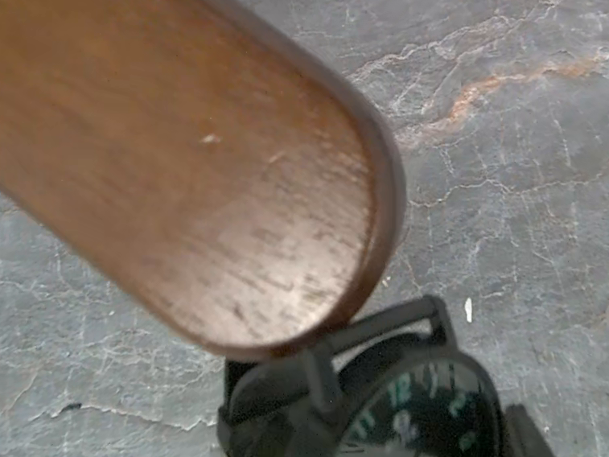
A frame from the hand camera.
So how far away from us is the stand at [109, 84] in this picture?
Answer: 9.1 cm
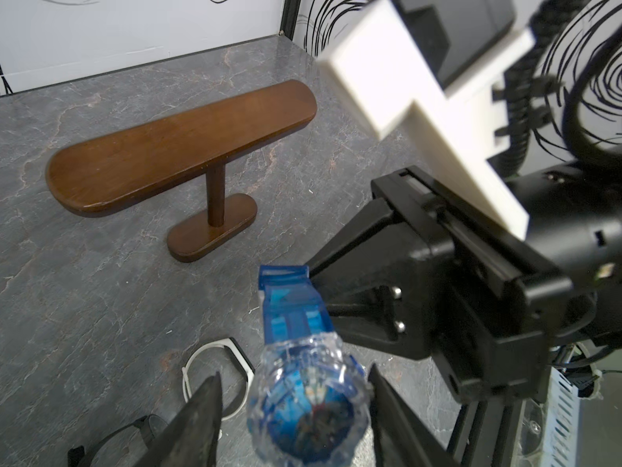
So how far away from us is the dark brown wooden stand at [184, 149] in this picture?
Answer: 20.2 cm
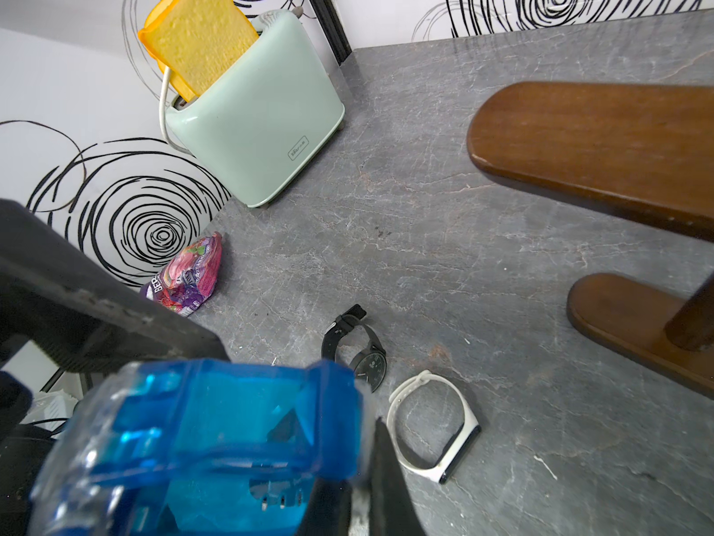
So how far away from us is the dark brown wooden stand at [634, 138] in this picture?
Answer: 11.4 cm
